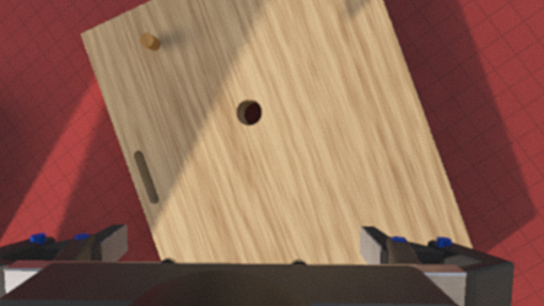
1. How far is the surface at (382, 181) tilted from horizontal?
0 deg
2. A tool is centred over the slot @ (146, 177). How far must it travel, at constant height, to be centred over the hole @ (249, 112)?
3 inches
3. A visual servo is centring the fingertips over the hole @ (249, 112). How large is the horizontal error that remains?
2 inches
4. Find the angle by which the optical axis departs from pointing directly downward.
8 deg
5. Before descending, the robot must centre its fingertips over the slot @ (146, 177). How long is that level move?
3 inches
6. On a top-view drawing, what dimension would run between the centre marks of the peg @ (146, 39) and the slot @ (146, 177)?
3 inches
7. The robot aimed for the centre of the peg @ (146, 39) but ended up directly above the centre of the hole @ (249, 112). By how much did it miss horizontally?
3 inches
